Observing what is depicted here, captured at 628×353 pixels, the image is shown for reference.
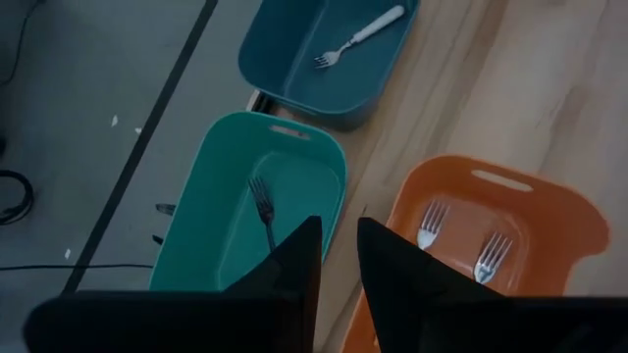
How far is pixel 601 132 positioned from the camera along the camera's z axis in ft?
1.296

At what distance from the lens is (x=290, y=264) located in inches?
2.77

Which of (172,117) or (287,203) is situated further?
(172,117)

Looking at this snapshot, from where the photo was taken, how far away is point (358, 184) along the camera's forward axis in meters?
0.457

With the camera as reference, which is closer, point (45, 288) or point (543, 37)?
point (543, 37)

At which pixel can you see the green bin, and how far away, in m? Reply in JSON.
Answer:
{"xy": [211, 196], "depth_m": 0.427}

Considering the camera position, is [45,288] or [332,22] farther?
[45,288]

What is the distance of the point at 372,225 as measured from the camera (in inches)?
3.84

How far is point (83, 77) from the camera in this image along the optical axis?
179.9cm

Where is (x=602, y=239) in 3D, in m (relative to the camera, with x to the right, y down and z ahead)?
(0.254, 0.053, 0.279)

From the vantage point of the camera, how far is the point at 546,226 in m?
0.355

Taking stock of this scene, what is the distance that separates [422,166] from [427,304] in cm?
28.3

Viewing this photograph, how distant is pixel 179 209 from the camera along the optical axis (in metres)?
0.382

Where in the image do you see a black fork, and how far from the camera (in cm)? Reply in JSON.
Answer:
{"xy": [263, 206], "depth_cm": 47.9}

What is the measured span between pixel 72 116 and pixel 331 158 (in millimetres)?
1953

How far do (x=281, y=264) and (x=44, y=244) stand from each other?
211.7 centimetres

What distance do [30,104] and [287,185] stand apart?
2.179m

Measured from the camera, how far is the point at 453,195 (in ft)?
1.355

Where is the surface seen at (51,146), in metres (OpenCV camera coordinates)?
(-1.470, -0.186, 1.745)
